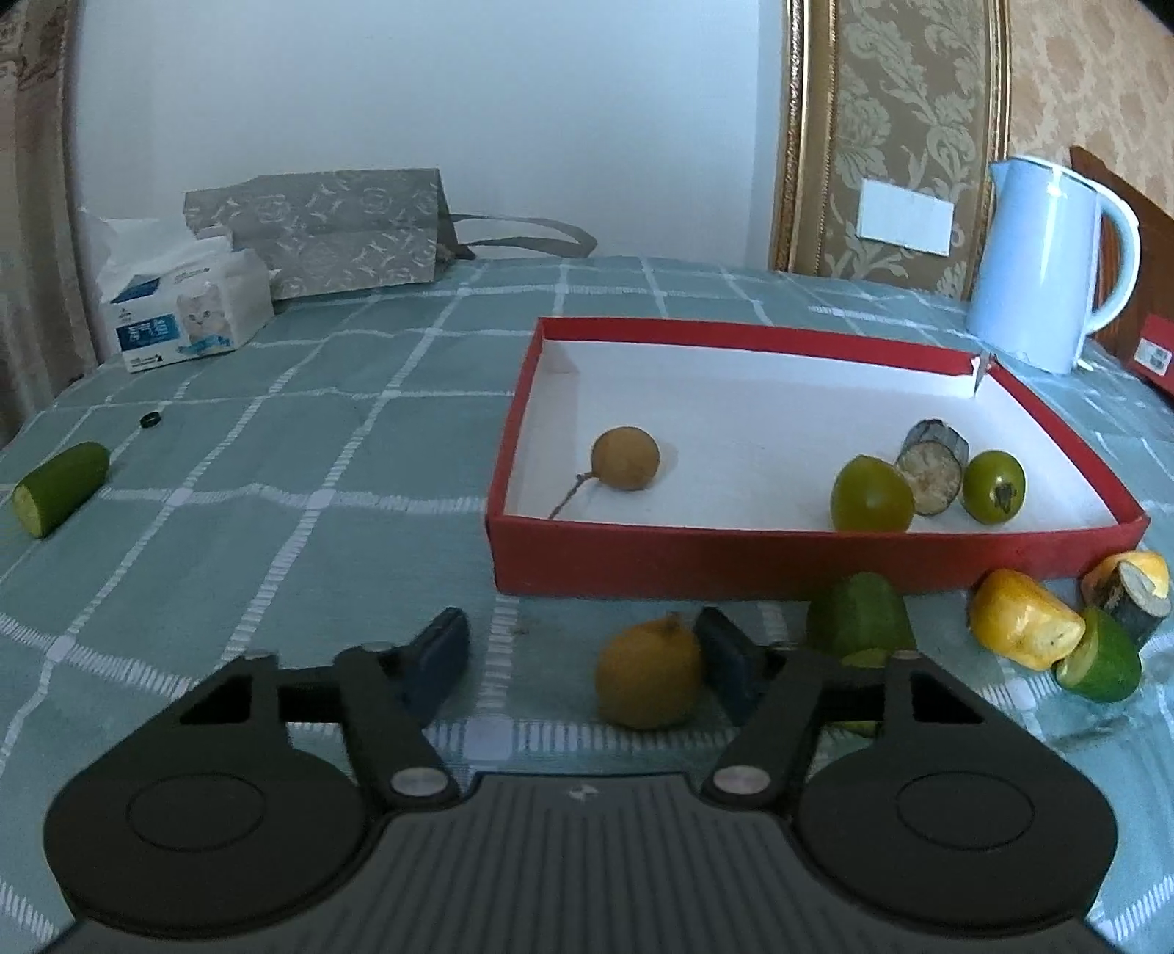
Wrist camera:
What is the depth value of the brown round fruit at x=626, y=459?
About 0.215 m

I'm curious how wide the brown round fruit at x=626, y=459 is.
About 0.028 m

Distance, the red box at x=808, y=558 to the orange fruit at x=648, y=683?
About 0.073 m

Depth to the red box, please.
About 0.164 m

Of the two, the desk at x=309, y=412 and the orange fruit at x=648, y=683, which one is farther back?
The desk

